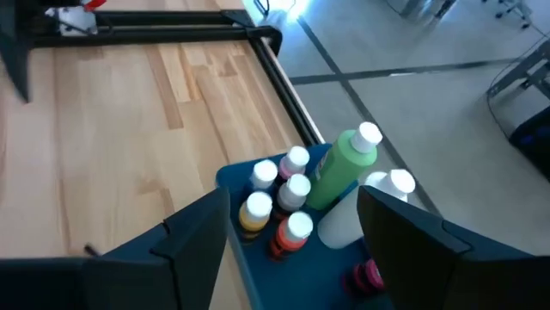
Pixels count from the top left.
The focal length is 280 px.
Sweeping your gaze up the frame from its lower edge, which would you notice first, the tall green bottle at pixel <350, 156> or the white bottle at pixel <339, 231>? The white bottle
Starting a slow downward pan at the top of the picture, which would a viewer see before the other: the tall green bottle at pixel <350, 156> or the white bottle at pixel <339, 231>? The tall green bottle
